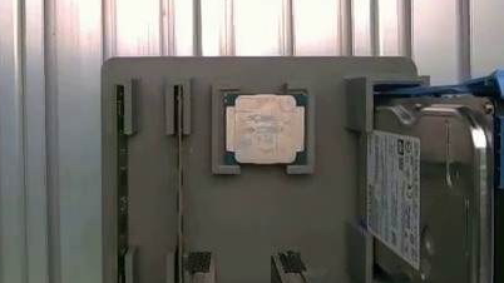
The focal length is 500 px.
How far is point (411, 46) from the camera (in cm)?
32.9
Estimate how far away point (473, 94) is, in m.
0.194
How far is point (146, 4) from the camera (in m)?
0.332
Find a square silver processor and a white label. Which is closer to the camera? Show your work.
Square silver processor: at (263, 123), depth ≈ 30.8 cm
White label: at (394, 154), depth ≈ 25.5 cm
Comparison: 25.5 < 30.8
Closer to the camera: white label
